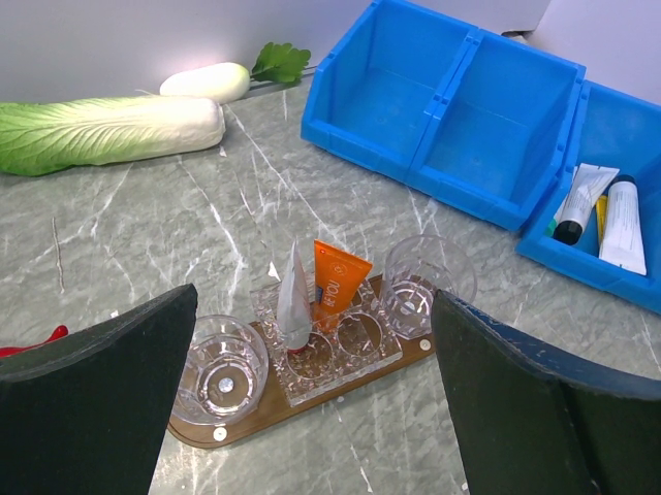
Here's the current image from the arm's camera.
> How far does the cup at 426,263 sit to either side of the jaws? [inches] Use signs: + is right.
+4.8
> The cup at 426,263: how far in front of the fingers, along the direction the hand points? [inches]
8.8
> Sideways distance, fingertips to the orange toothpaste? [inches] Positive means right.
+0.5
